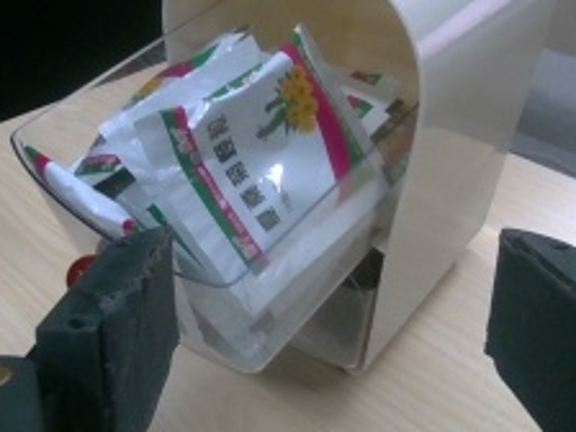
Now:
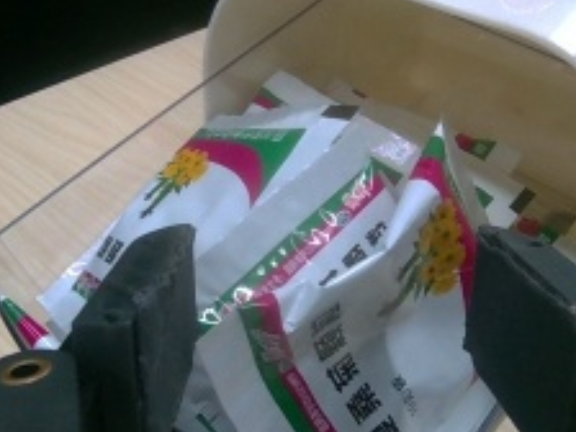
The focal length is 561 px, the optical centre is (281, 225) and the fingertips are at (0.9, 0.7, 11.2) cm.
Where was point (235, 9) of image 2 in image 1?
out of view
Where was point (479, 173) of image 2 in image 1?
[365, 93]
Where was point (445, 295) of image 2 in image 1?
[308, 135]
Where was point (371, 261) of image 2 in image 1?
[242, 89]
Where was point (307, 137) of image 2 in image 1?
[220, 46]
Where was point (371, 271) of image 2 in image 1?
[243, 96]
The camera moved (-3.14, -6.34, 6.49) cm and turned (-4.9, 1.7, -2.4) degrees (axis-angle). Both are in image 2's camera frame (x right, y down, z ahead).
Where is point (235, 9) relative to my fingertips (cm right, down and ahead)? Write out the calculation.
Same point in image 1: out of view, so can't triangulate
Depth: about 16.2 cm
Right of the camera = (x - centre x) * depth / focal length = (235 - 281) * 16.2 / 561 = -1.3 cm
Down from the camera = (y - centre y) * depth / focal length = (9 - 225) * 16.2 / 561 = -6.2 cm
Offset = (right, down, depth) - fingertips = (-1.3, -6.2, 16.2) - (0.9, 0.7, 11.2) = (-2.2, -6.9, 5.0) cm
Between the fingers? no
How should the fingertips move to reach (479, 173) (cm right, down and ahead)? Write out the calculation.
Same point in image 1: (365, 93)
Lens distortion: small
With the camera's turn undone = (365, 93) rotated by (4.9, -1.7, 2.4) degrees = (356, 45)
Disparity in y = 45 - 173 = -128 px
Pixels from centre = 45 - 225 = -180 px
Depth = (focal length * move down - pixels from centre * move ahead) / disparity = (561 * (-6.34) - (-180) * 6.49) / (-128) = (-3556.74 - (-1168.2)) / (-128) = -2388.54 / (-128) = 18.7 cm
Right of the camera = (x - centre x) * depth / focal length = (479 - 281) * 18.7 / 561 = 6.6 cm
Down from the camera = (y - centre y) * depth / focal length = (173 - 225) * 18.7 / 561 = -1.7 cm
Offset = (right, down, depth) - fingertips = (6.6, -1.7, 18.7) - (0.9, 0.7, 11.2) = (5.7, -2.4, 7.5) cm
Between the fingers? no
